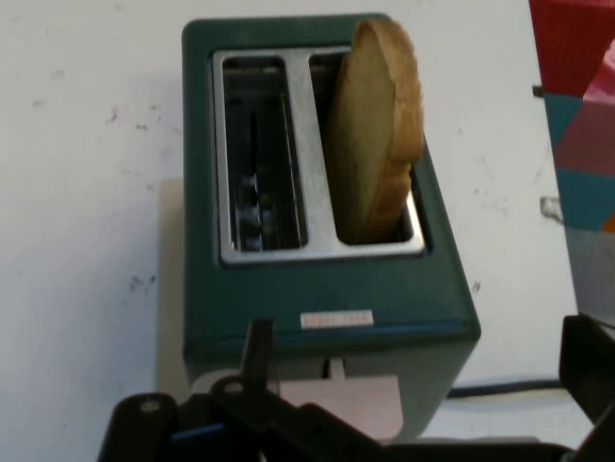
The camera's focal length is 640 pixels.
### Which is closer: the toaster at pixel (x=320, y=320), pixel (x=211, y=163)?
toaster at pixel (x=320, y=320)

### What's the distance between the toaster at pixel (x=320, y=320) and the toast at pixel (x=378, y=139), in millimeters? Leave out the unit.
88

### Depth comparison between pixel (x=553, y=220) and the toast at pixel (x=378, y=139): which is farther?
pixel (x=553, y=220)

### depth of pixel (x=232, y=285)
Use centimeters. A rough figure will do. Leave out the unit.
28

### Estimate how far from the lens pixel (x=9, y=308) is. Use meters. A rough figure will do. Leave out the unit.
0.44

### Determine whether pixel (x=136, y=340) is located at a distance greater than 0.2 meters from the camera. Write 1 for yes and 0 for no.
1

